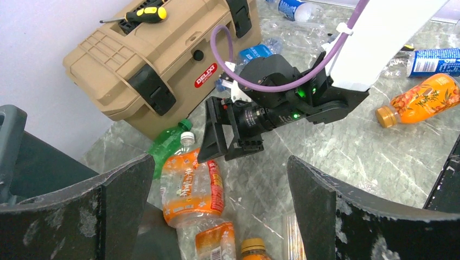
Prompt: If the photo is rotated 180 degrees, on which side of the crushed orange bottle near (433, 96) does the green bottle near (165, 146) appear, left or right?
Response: right

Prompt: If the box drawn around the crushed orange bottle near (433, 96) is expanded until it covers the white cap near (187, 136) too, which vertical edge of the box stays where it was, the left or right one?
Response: right

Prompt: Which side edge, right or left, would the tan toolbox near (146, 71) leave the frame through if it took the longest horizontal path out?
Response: right

